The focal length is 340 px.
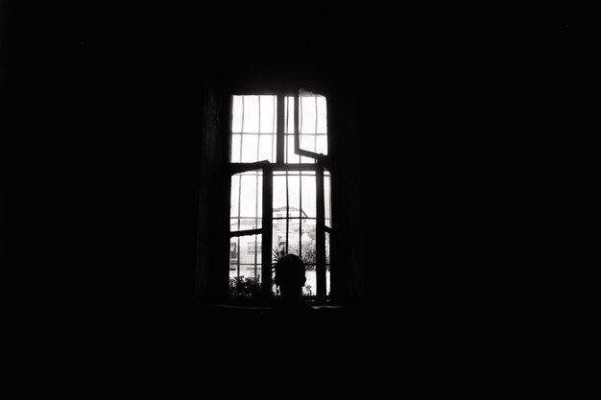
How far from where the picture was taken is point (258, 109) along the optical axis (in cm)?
290

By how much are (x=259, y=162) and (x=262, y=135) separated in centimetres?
48

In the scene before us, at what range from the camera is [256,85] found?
2.74 meters

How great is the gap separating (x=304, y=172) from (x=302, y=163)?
7 centimetres

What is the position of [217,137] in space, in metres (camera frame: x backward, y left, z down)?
(-2.51, 0.60, -0.45)

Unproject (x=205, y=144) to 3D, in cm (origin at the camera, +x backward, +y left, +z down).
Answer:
(-209, 57, -34)

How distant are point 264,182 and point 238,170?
348 mm

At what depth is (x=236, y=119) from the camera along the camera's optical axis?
2.86 meters

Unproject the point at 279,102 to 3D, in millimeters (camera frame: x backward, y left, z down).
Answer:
(-2629, 157, -747)

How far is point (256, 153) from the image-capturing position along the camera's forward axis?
2.81 metres

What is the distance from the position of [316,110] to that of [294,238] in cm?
109

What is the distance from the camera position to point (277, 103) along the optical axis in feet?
8.62

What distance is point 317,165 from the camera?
251cm

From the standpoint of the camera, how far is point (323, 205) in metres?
2.38

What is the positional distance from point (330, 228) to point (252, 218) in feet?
2.04

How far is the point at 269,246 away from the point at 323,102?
1348 millimetres

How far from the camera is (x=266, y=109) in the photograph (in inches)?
115

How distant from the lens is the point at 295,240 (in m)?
2.58
